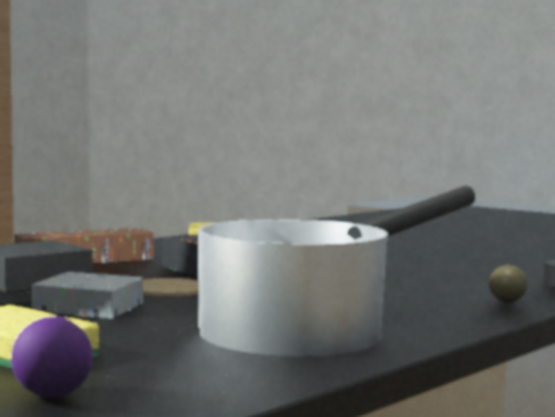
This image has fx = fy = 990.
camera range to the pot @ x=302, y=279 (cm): 82.1
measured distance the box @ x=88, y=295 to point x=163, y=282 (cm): 18.2
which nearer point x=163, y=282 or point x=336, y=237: point x=336, y=237
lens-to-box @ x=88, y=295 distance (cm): 95.6
